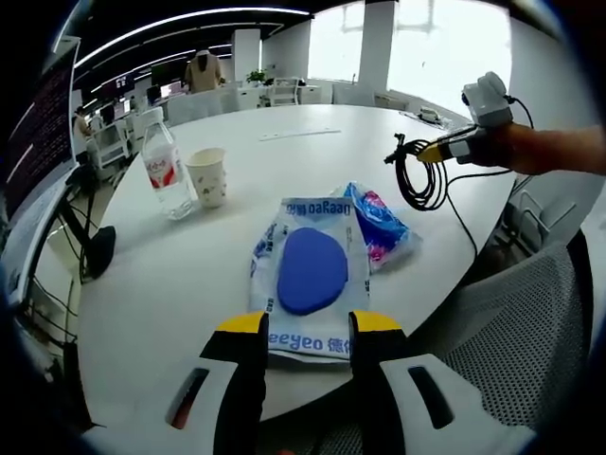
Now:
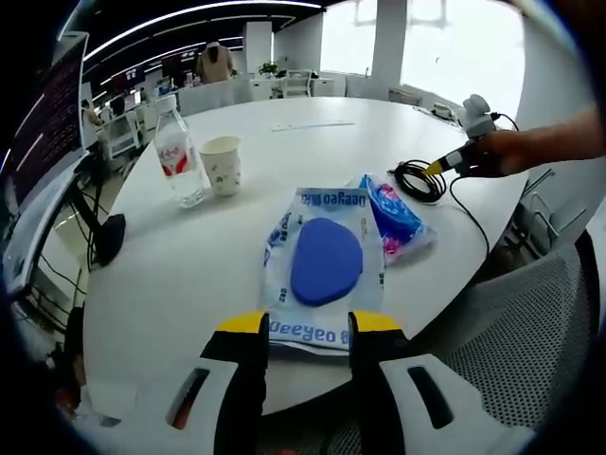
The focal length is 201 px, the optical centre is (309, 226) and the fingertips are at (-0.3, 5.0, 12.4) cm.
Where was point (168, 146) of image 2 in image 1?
[155, 159]
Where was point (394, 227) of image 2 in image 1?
[379, 234]
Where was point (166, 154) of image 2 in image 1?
[153, 167]
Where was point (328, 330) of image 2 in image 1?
[315, 338]
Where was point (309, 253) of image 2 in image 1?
[294, 263]
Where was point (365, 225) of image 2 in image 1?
[350, 233]
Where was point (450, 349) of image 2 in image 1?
[440, 353]
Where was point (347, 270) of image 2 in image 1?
[333, 278]
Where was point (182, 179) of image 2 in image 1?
[169, 191]
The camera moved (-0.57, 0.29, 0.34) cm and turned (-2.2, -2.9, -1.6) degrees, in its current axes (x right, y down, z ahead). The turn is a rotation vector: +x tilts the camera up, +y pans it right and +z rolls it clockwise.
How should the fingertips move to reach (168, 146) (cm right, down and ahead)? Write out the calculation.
Match in image 1: (155, 159)
Lens distortion: too large to triangulate
Depth by eye ≈ 20.0 cm
Right of the camera ≈ -18.5 cm
Down from the camera ≈ -10.5 cm
Offset = (right, down, depth) - fingertips = (-18.5, -10.5, 20.0) - (-0.3, 5.0, 12.4) = (-18.2, -15.5, 7.6) cm
Between the fingers? no
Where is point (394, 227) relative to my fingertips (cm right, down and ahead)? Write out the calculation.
Match in image 1: (379, 234)
Lens distortion: small
With the camera's turn undone = (379, 234) rotated by (2.2, 2.9, 1.6) degrees = (390, 228)
Parallax in x = 390 - 394 = -4 px, too small to triangulate
Depth by eye ≈ 23.3 cm
Right of the camera ≈ 10.6 cm
Down from the camera ≈ 0.1 cm
Offset = (right, down, depth) - fingertips = (10.6, 0.1, 23.3) - (-0.3, 5.0, 12.4) = (10.9, -4.9, 10.9) cm
Between the fingers? no
